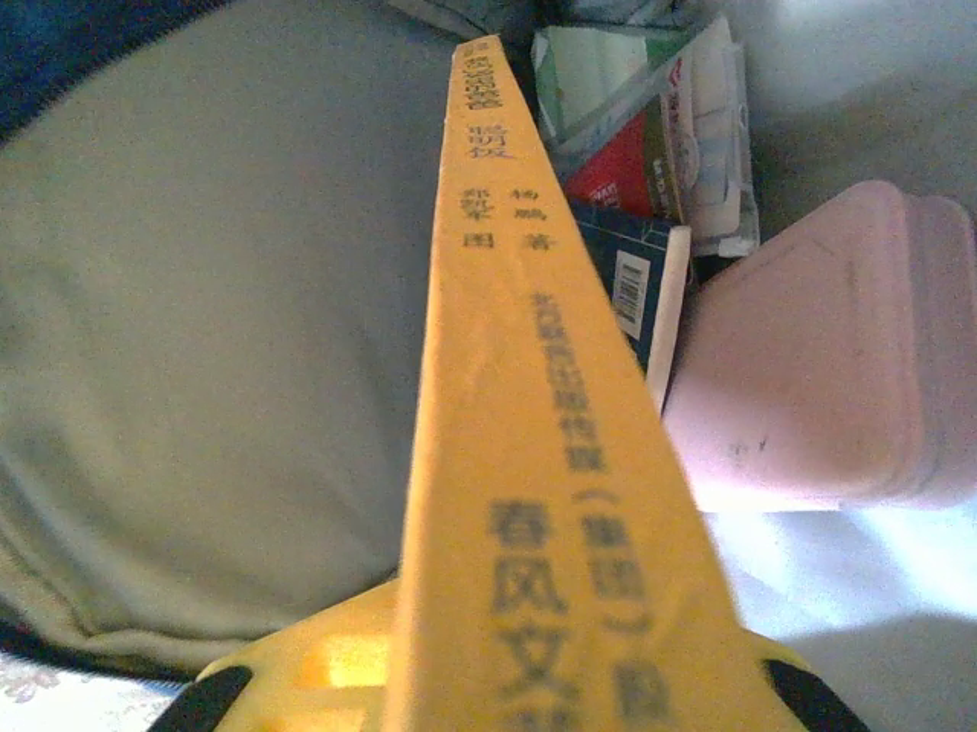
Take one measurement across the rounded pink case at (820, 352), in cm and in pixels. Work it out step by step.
True size ~ 9.1 cm
Endpoints: (820, 206), (820, 508)
Size in pixels = 508 - 206 = 302 px
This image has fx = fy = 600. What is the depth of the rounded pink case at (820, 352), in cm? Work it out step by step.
Depth = focal length * true size / size in pixels = 600 * 9.1 / 302 = 18.1 cm
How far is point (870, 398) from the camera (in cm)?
15.6
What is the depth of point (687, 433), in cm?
24.3
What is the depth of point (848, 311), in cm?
16.5
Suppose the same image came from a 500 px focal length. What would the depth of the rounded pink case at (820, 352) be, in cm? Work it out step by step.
Depth = focal length * true size / size in pixels = 500 * 9.1 / 302 = 15.1 cm
